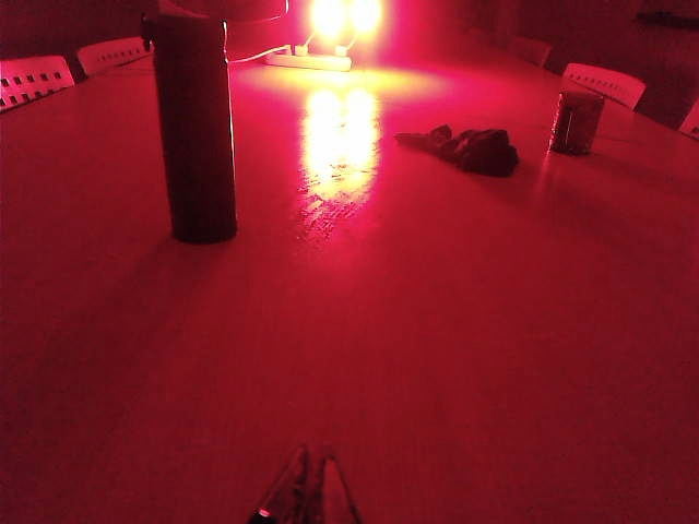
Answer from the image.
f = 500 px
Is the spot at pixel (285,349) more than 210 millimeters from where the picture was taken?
yes
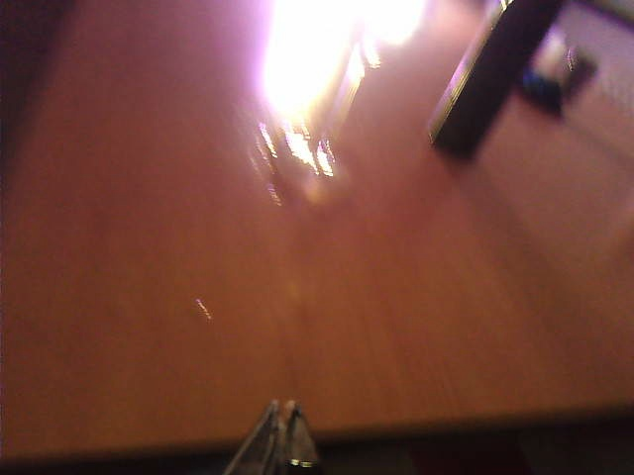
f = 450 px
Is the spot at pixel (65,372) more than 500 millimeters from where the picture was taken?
no
